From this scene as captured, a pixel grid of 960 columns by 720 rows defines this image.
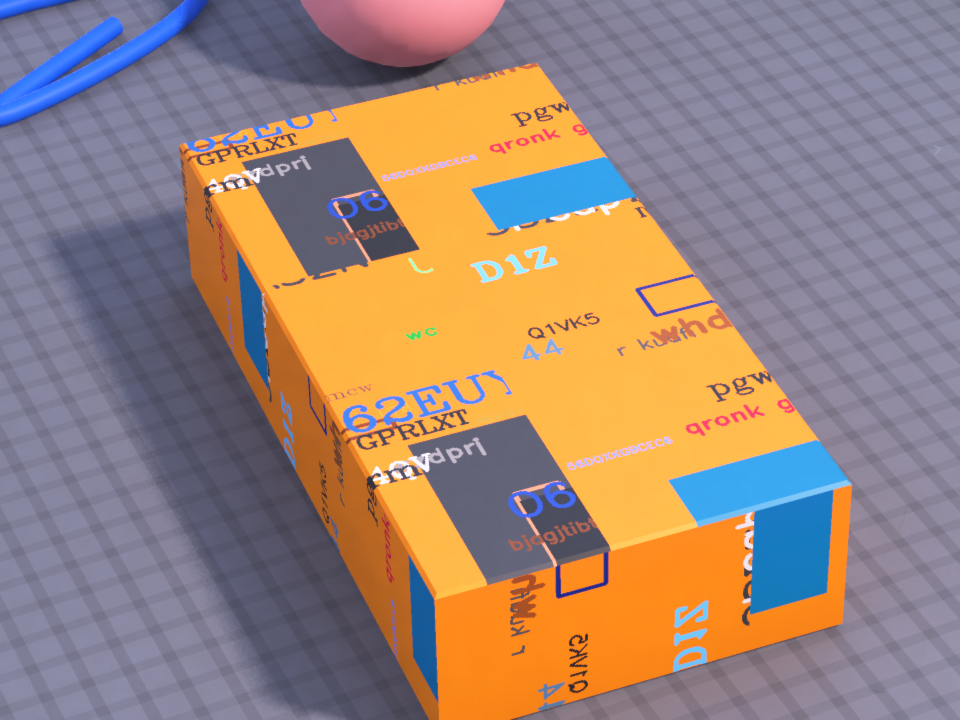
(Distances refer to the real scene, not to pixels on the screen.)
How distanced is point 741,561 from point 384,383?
0.272 ft

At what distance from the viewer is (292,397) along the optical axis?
67.2 cm

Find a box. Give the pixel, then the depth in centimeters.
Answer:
[511, 397], 64.5 centimeters

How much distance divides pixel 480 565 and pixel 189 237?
0.16 m

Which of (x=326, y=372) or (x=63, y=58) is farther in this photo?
(x=63, y=58)

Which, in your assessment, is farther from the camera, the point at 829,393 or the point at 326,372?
the point at 829,393

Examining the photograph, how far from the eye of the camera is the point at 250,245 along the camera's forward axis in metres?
0.69

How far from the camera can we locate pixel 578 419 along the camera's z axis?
25.16 inches

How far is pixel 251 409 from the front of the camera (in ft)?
2.31

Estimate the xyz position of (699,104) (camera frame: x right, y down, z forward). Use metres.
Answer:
(0.055, -0.064, 0.797)

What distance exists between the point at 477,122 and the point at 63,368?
109 millimetres

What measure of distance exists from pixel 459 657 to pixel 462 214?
0.404 feet

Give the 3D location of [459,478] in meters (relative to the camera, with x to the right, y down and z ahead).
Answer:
(-0.004, 0.023, 0.625)

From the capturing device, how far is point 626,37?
82.3 cm

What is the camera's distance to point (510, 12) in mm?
833

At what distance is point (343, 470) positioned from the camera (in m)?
0.64

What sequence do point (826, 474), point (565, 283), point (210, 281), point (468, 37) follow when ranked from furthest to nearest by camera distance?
1. point (468, 37)
2. point (210, 281)
3. point (565, 283)
4. point (826, 474)

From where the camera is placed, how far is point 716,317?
2.181ft
